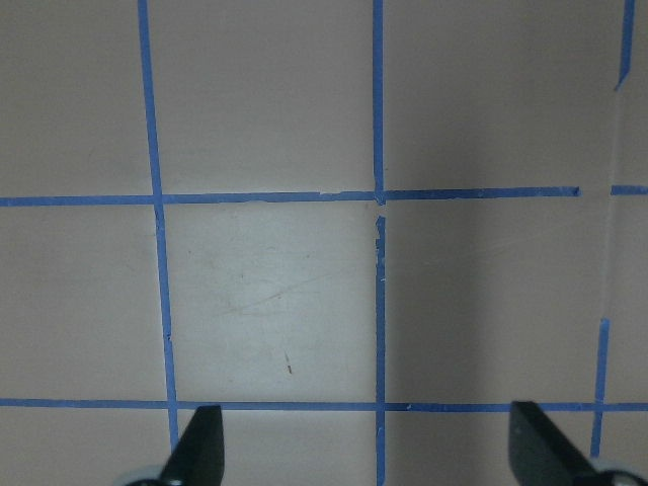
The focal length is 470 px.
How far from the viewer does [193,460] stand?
0.116 metres

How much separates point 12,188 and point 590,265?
63.0 centimetres

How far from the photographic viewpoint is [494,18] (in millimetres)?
460

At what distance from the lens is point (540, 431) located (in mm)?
124

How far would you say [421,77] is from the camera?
474mm

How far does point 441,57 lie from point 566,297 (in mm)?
283

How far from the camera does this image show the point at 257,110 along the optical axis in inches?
19.23

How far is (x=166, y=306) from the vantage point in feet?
1.735

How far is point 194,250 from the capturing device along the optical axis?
0.517m

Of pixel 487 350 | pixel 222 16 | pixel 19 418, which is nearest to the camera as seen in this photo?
pixel 222 16

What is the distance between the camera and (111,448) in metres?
0.561

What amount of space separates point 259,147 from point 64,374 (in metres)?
0.352

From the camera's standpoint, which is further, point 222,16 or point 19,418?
point 19,418

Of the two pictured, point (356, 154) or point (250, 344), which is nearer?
point (356, 154)

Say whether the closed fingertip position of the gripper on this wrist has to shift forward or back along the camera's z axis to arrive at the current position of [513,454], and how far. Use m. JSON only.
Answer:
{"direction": "back", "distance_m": 0.018}

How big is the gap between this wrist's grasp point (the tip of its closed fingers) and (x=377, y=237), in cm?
35.1

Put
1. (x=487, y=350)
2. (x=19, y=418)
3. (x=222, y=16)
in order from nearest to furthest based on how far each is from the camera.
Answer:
(x=222, y=16) < (x=487, y=350) < (x=19, y=418)

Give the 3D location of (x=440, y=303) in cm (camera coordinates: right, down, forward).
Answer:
(12.4, 6.3, 51.0)

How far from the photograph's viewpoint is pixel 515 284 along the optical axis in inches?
19.73

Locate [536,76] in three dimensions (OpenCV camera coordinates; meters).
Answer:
(0.208, -0.167, 0.466)

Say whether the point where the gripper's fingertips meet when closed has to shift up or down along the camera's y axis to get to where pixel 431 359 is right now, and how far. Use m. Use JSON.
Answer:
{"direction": "down", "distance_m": 0.070}

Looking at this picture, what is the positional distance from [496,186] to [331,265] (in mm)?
191

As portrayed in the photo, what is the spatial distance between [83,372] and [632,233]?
62.4cm

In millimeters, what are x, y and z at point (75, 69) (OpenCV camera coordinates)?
(-264, -184, 492)

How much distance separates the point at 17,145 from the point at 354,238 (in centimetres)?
38.0

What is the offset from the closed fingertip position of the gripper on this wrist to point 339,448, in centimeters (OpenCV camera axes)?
(0.3, 17.8, 38.3)

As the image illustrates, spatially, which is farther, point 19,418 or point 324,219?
point 19,418
